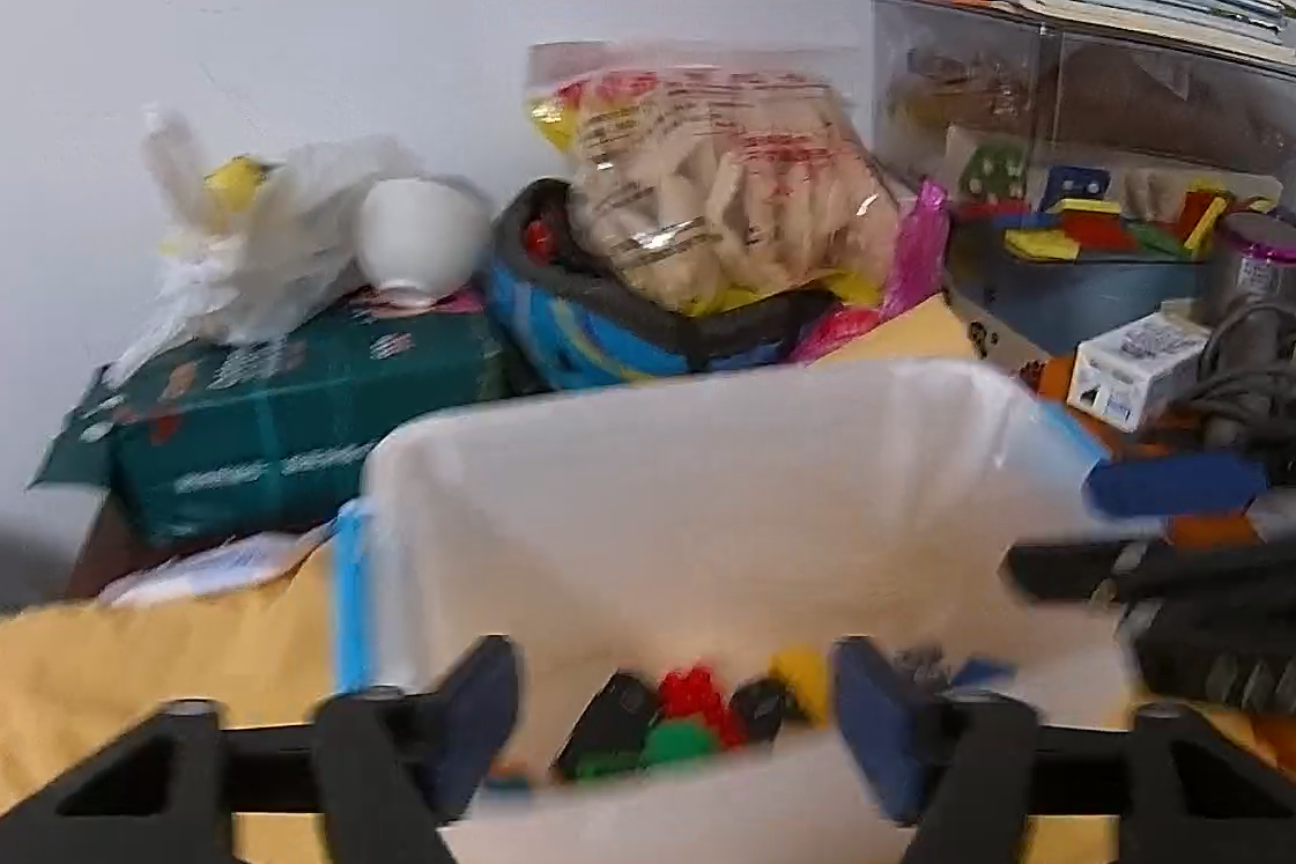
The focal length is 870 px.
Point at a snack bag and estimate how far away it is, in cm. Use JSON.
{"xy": [723, 183], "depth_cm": 51.8}
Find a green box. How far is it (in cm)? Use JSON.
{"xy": [295, 426], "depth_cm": 47.9}
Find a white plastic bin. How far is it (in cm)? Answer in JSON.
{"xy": [676, 472], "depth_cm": 35.2}
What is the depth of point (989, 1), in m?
0.428
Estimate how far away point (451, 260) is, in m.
0.546
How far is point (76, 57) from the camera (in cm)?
46.9
